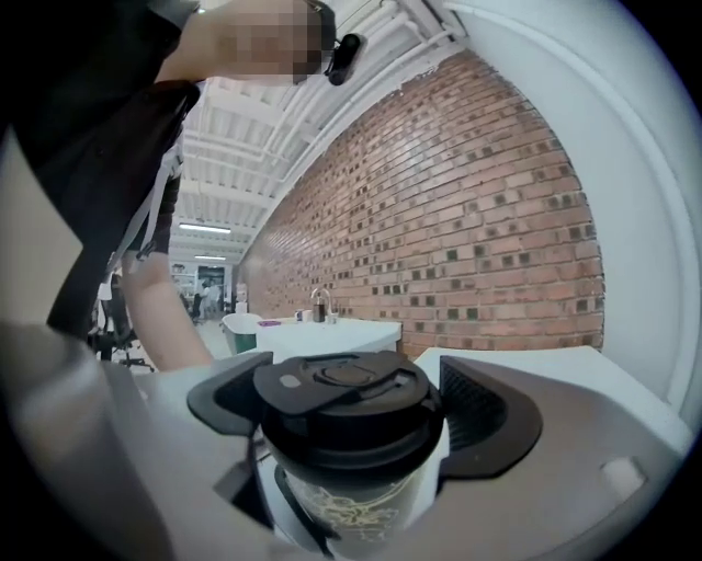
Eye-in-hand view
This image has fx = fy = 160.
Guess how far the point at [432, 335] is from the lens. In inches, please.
26.3
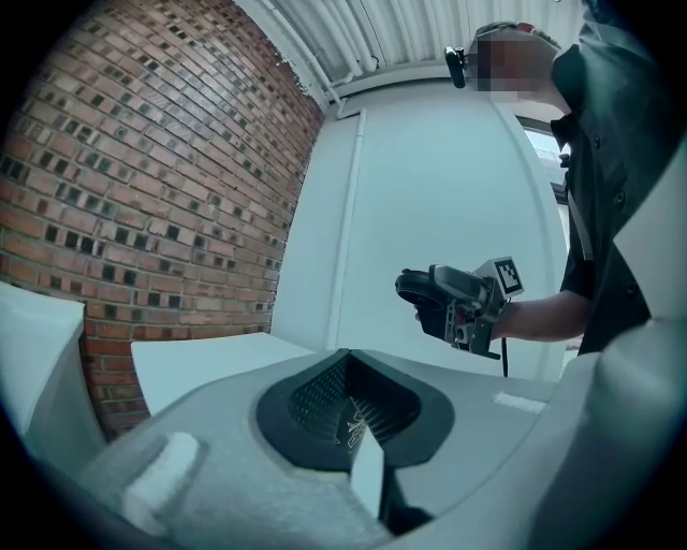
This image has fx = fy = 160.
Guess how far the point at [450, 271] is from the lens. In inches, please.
7.0
